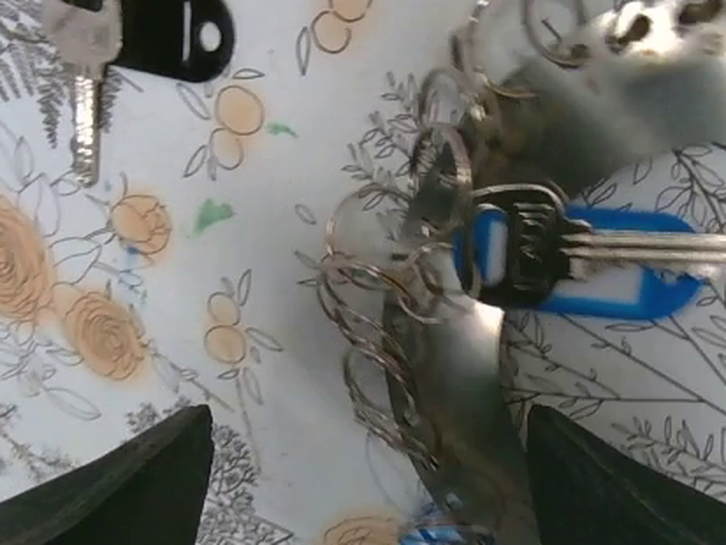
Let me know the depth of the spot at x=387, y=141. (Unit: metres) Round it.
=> 0.15 metres.
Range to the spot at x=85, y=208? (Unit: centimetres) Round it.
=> 19 centimetres.
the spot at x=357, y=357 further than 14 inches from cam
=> No.
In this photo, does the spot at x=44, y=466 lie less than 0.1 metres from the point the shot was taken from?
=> No.
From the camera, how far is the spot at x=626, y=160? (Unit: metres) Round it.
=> 0.13 metres.
